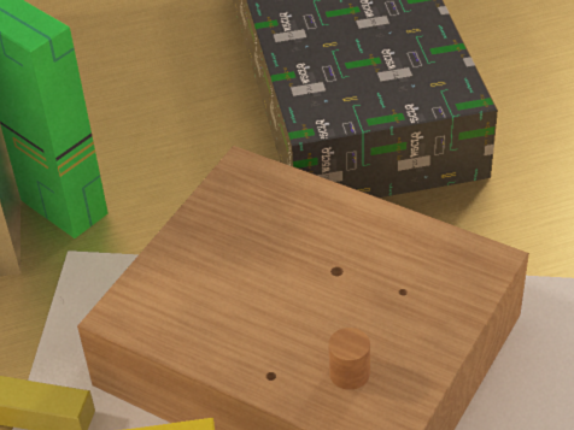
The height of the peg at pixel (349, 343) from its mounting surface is 2.2 centimeters.
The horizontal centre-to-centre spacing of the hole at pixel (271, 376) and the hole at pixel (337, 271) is 7.3 centimeters.
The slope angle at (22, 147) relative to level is 90°.
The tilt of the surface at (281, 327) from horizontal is 0°.
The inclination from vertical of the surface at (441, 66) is 90°.
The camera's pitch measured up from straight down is 44°.
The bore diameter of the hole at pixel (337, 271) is 0.6 centimeters.
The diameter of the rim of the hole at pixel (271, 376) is 0.5 centimeters.
